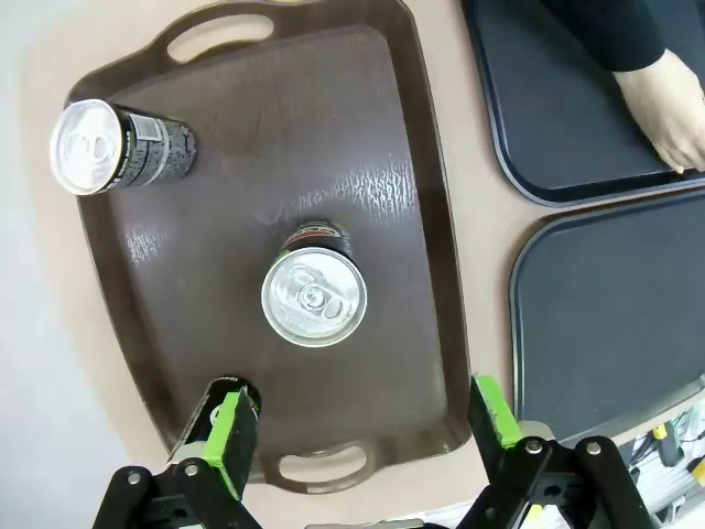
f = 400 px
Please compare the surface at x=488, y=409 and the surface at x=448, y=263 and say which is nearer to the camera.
the surface at x=488, y=409

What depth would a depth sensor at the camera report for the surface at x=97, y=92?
259 millimeters

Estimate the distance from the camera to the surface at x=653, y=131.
265 millimeters

